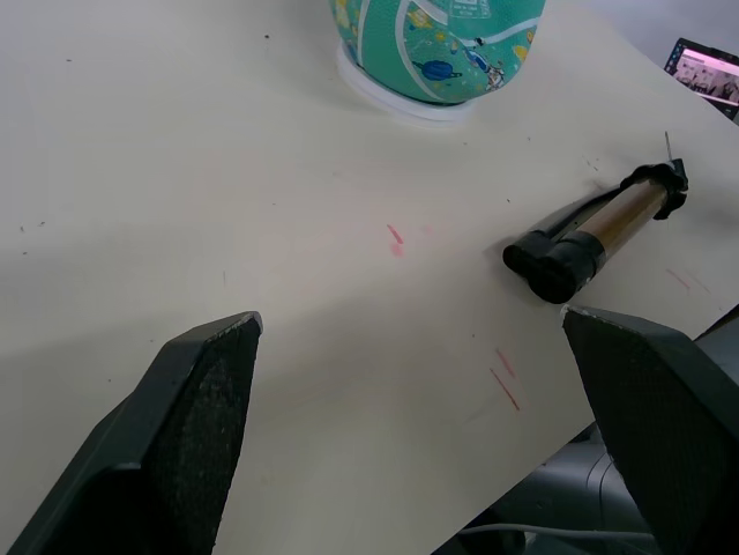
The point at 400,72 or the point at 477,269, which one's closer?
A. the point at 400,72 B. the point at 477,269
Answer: B
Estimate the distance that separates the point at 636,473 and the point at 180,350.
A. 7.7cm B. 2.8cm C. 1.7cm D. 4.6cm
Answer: A
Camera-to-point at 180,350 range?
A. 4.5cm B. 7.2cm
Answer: B
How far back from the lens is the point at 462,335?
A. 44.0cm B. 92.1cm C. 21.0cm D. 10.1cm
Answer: C
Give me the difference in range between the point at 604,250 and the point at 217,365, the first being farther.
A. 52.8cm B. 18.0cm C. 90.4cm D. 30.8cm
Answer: B
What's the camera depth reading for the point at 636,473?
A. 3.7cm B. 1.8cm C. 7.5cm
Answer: C
